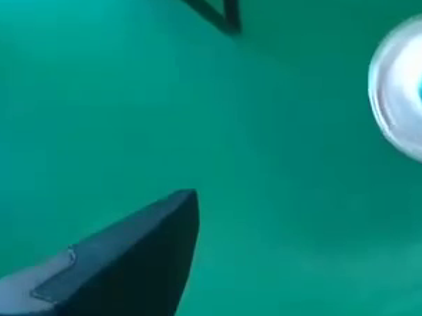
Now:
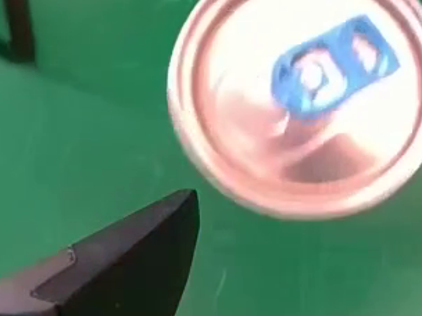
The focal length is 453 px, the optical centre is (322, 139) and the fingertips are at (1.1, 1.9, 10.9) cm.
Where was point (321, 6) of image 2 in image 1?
out of view
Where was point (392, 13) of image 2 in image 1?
out of view
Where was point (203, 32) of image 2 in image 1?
[389, 55]
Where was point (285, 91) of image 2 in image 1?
out of view
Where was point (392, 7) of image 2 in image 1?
out of view
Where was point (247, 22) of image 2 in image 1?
[413, 51]
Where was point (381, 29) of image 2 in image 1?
out of view
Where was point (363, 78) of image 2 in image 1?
out of view
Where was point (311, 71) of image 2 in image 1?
out of view
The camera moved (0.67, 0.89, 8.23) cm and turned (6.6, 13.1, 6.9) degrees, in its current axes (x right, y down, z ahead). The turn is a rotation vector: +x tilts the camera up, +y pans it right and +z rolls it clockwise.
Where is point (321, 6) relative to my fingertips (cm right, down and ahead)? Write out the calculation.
In image 1: out of view, so can't triangulate
Estimated depth ≈ 9.5 cm
Right of the camera = (x - centre x) · depth / focal length = (321 - 322) · 9.5 / 453 = 0.0 cm
Down from the camera = (y - centre y) · depth / focal length = (6 - 139) · 9.5 / 453 = -2.8 cm
From the fingertips = (right, down, depth) - fingertips = (0.0, -2.8, 9.5) - (1.1, 1.9, 10.9) = (-1.1, -4.7, -1.4) cm
Would closing now pinch that exact spot? no
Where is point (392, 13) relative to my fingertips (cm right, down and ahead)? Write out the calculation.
In image 1: out of view, so can't triangulate
Estimated depth ≈ 9.6 cm
Right of the camera = (x - centre x) · depth / focal length = (392 - 322) · 9.6 / 453 = 1.5 cm
Down from the camera = (y - centre y) · depth / focal length = (13 - 139) · 9.6 / 453 = -2.7 cm
From the fingertips = (right, down, depth) - fingertips = (1.5, -2.7, 9.6) - (1.1, 1.9, 10.9) = (0.4, -4.6, -1.3) cm
Would closing now pinch that exact spot? no
